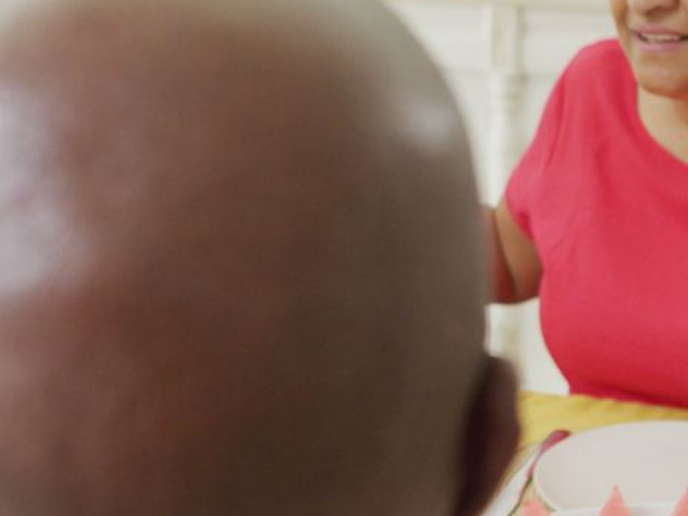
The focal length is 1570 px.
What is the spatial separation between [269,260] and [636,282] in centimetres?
158

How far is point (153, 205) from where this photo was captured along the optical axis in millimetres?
365

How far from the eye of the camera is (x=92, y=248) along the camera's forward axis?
37cm

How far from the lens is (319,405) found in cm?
39

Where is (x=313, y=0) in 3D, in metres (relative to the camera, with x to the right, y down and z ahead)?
(-0.01, -0.06, 0.39)

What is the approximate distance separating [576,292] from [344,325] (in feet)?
5.21

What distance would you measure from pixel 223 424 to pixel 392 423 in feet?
0.17

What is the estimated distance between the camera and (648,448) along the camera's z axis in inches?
59.6

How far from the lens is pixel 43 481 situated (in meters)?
0.39

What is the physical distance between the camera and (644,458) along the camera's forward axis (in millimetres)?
1497

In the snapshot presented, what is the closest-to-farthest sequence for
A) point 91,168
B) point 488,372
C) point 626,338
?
point 91,168, point 488,372, point 626,338

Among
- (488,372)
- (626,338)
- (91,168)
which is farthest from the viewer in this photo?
(626,338)

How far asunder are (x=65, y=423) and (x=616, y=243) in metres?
1.61

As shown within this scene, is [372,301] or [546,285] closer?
[372,301]

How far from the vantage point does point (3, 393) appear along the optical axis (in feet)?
1.27

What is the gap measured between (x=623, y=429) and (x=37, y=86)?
1227mm

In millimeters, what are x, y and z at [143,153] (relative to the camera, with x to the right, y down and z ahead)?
(-47, -24, 366)

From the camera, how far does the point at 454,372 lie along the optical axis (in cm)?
43

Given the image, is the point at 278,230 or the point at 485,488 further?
the point at 485,488

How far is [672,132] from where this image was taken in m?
1.96

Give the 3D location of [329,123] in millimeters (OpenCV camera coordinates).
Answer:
(-3, -33, 381)

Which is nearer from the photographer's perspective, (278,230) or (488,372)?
(278,230)

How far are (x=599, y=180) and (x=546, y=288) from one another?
0.50 ft
